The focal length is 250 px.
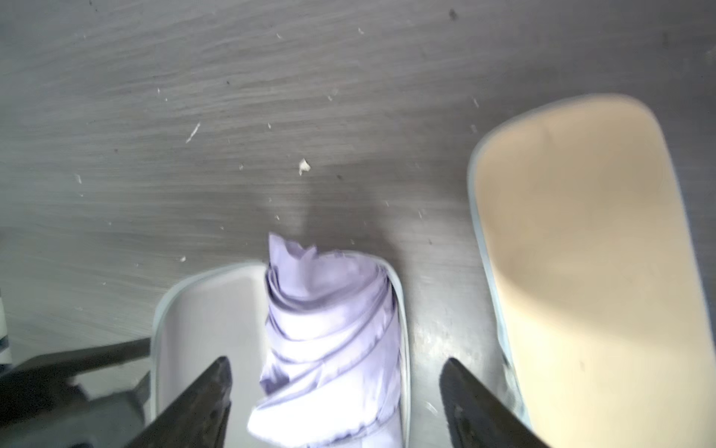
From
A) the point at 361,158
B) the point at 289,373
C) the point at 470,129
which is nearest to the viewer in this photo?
the point at 289,373

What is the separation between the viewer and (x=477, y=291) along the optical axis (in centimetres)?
16.8

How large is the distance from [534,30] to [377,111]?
0.318 ft

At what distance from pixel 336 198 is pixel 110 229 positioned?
278 millimetres

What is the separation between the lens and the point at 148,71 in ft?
0.797

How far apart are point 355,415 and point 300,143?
0.173 metres

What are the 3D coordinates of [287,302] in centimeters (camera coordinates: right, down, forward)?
(-2.9, 3.6, 12.8)

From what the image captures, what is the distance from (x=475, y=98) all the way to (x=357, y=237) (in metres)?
0.115

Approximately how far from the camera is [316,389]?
0.417ft

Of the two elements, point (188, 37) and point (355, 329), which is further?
point (188, 37)

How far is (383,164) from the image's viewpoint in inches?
7.07

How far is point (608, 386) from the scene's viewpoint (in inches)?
4.51

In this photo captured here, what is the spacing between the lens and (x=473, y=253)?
0.166 metres

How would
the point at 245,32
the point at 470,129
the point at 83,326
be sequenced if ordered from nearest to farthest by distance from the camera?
the point at 470,129
the point at 245,32
the point at 83,326

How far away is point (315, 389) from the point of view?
127 mm

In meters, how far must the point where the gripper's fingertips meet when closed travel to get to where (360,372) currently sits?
0.043

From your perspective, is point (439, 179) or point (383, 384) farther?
point (439, 179)

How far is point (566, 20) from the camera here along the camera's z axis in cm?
13.9

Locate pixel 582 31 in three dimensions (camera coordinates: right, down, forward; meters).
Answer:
(0.130, -0.099, 0.137)

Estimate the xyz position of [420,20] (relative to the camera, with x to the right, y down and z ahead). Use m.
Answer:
(0.049, -0.124, 0.163)

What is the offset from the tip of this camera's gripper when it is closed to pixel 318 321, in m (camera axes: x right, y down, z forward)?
(-0.014, -0.006, 0.030)

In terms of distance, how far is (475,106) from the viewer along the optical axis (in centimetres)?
15.7

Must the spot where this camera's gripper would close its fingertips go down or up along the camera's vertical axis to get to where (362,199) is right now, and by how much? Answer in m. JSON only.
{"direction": "up", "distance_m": 0.069}

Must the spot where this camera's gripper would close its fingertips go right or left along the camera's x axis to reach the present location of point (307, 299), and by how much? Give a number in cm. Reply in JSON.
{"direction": "left", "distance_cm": 2.0}

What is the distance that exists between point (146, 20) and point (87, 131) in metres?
0.139

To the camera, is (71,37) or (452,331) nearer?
(452,331)

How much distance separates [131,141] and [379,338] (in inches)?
11.95
